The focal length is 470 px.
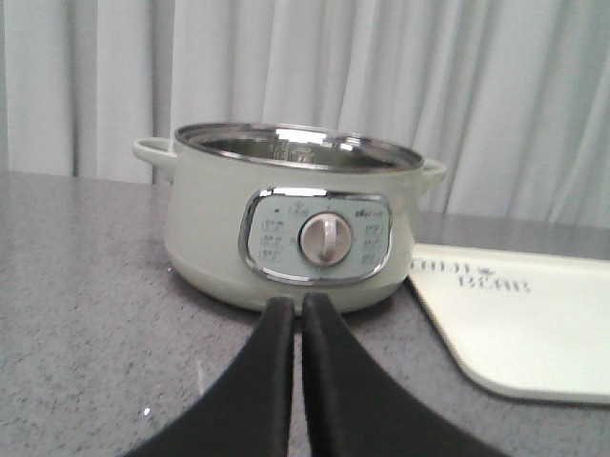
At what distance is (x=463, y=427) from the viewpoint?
11.90 inches

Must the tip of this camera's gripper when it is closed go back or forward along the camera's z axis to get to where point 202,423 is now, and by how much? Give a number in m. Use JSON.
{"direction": "back", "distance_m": 0.055}

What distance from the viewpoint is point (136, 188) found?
0.735 meters

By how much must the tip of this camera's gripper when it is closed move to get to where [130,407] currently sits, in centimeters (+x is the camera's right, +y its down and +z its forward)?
(-10.0, 9.1, 16.8)

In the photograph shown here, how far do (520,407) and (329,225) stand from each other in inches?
7.13

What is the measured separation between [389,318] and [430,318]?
0.039 m

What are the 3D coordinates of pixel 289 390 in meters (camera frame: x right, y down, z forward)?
(-0.001, 0.031, 0.080)

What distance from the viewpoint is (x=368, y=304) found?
1.341ft

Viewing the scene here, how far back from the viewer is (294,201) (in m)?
0.347

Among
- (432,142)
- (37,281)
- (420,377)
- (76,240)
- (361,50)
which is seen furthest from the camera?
(432,142)

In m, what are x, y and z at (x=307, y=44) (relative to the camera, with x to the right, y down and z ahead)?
(0.021, -0.252, 0.728)

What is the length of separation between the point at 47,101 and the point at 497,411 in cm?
73.2

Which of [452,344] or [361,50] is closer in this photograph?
[452,344]

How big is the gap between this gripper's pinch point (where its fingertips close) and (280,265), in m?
0.237

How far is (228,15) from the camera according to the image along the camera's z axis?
72.0 centimetres

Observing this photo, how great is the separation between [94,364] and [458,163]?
0.651 meters

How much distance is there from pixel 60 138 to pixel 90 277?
1.325ft

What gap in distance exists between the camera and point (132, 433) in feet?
0.881

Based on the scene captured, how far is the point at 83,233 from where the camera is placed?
54.0 centimetres

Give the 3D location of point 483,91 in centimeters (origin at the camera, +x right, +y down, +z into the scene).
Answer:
(30.3, -18.5, 75.7)

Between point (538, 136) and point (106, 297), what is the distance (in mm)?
715

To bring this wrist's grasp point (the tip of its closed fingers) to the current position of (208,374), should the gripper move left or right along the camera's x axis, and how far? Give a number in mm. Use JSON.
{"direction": "left", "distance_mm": 59}

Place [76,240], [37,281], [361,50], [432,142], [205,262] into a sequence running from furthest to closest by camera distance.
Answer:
[432,142]
[361,50]
[76,240]
[37,281]
[205,262]

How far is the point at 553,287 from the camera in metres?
0.525

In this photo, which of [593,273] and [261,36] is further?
[261,36]

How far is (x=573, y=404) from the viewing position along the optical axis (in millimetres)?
336
